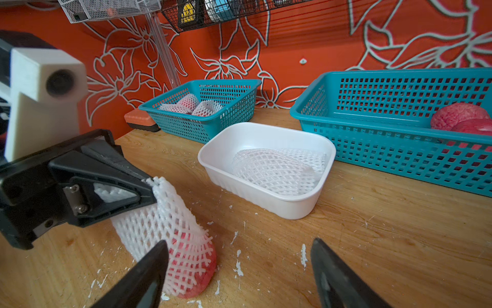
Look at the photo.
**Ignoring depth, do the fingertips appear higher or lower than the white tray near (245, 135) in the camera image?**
lower

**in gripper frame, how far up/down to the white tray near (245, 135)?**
down: 8.0 centimetres

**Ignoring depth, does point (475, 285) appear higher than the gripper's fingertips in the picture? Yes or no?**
no

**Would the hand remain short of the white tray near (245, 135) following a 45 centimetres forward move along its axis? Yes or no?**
no

